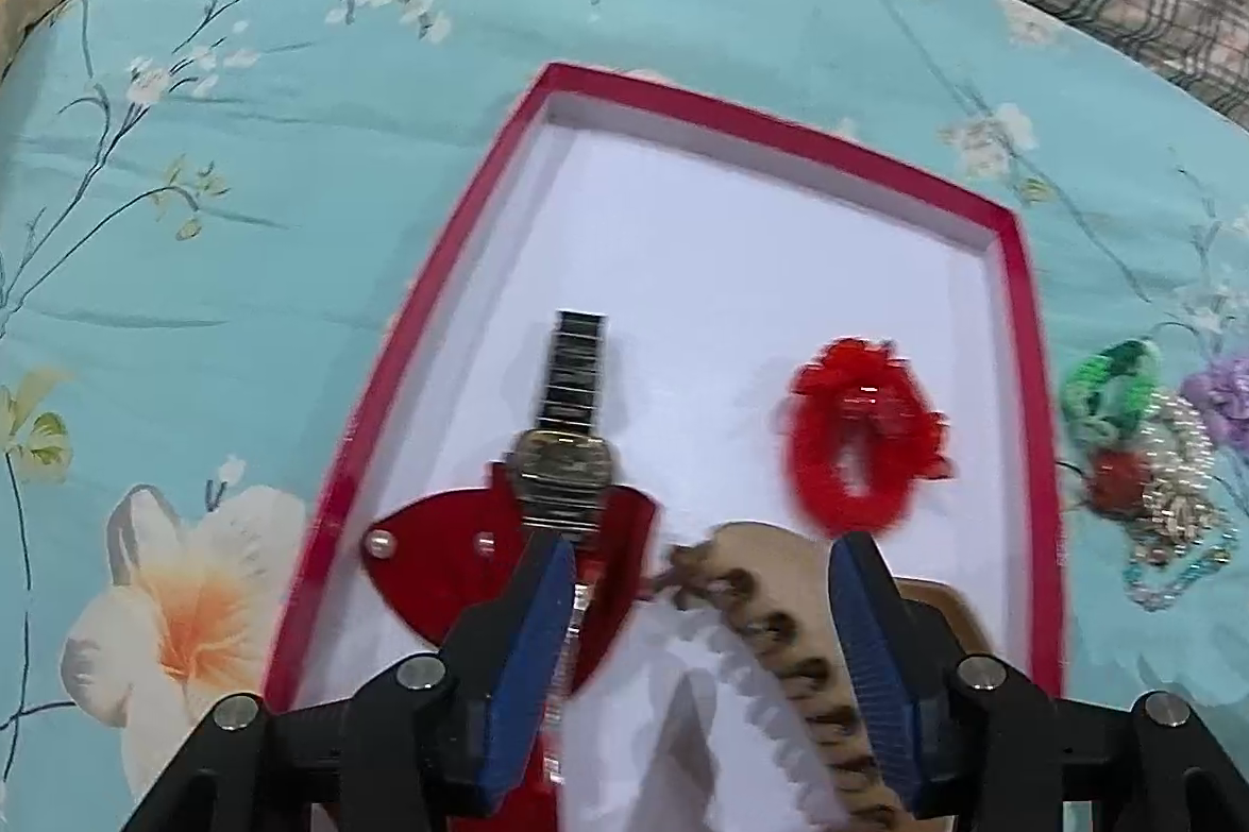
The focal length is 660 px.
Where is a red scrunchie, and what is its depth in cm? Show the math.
Pixel: (860, 442)
Opposite edges: (804, 365), (906, 514)
Apparent size = √((906 - 804)² + (514 - 365)²) = 181 px
Real size ≈ 5.9 cm
Depth = focal length · real size / apparent size = 660 · 5.9 / 181 = 21.5 cm
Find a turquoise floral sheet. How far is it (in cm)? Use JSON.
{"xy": [253, 105], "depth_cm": 21.6}
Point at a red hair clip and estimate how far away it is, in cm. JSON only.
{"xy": [443, 548], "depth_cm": 15.9}
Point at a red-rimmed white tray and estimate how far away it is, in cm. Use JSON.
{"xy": [1025, 361], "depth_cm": 22.8}
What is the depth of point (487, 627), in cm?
8.7
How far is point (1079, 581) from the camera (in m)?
0.213
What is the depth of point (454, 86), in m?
0.242
